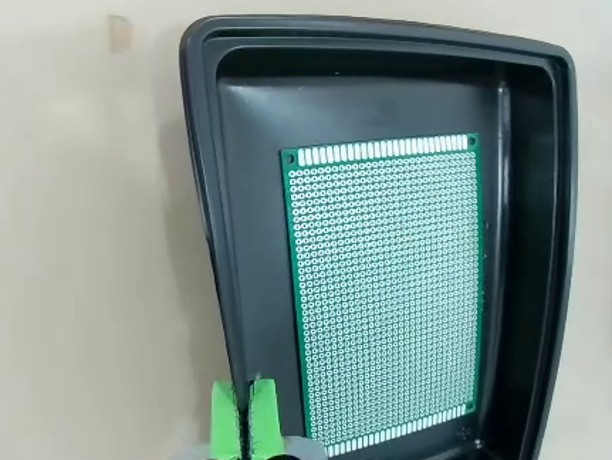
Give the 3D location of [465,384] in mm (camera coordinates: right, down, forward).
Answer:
(67, 63, 200)

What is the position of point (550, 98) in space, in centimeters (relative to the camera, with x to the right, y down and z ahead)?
(8.8, -4.8, 16.7)

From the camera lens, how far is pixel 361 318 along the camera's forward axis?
0.581ft

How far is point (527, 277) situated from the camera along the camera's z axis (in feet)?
0.613

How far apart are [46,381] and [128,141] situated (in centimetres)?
8.5

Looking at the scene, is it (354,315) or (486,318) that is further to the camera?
(486,318)

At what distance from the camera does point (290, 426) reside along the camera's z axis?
177 mm

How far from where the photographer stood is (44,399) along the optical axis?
152mm

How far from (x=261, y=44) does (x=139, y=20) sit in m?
0.045

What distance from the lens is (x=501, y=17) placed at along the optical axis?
187mm

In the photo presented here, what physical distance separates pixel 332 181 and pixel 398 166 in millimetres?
24

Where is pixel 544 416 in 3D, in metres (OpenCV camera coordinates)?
(0.101, 0.076, 0.189)

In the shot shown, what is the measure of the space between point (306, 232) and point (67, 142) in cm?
8.0

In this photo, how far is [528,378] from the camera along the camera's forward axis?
19.0cm

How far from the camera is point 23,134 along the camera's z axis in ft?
0.450

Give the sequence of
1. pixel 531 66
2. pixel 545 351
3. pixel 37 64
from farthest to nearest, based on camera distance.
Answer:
pixel 545 351 > pixel 531 66 > pixel 37 64

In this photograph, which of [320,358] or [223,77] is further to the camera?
[320,358]

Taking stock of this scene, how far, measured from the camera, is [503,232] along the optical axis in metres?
0.192

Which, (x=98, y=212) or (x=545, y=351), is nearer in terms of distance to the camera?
(x=98, y=212)

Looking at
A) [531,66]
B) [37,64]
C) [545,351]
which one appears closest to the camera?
[37,64]

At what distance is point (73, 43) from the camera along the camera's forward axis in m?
0.137

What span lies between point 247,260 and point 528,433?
0.463 ft

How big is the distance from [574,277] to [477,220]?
8.1 cm
